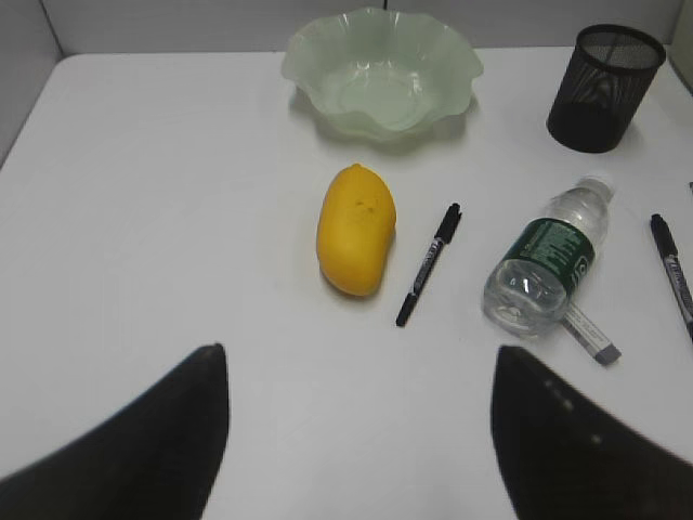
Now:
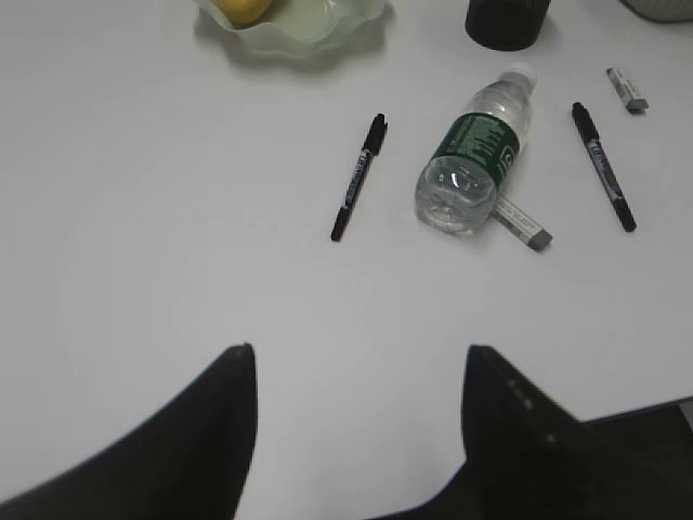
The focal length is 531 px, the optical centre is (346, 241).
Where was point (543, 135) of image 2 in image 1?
[618, 244]
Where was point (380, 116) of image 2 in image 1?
[455, 206]
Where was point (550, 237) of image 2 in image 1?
[619, 354]
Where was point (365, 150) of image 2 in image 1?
[437, 238]
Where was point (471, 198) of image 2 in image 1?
[541, 306]
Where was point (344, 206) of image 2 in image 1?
[412, 292]
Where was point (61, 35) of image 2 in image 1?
[170, 98]
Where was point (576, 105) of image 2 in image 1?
[655, 217]
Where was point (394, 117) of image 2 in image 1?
[469, 208]
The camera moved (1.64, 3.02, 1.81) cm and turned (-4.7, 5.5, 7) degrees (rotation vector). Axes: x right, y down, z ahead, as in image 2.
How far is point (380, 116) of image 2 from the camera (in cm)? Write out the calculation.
In image 1: (455, 206)
Lens distortion: small
With the camera's turn undone = (455, 206) rotated by (4.7, -5.5, -7) degrees = (396, 153)
Disparity in y = 153 - 116 = 37 px
Pixels from centre = 153 - 241 = -88 px
Depth = (focal length * move down - pixels from centre * move ahead) / disparity = (531 * 3.02 - (-88) * 1.81) / 37 = (1603.62 - (-159.28)) / 37 = 1762.9 / 37 = 47.6 cm
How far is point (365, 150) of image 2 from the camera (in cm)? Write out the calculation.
In image 1: (437, 238)
Lens distortion: small
With the camera's turn undone = (437, 238) rotated by (4.7, -5.5, -7) degrees = (382, 187)
Disparity in y = 187 - 150 = 37 px
Pixels from centre = 187 - 241 = -54 px
Depth = (focal length * move down - pixels from centre * move ahead) / disparity = (531 * 3.02 - (-54) * 1.81) / 37 = (1603.62 - (-97.74)) / 37 = 1701.36 / 37 = 46.0 cm
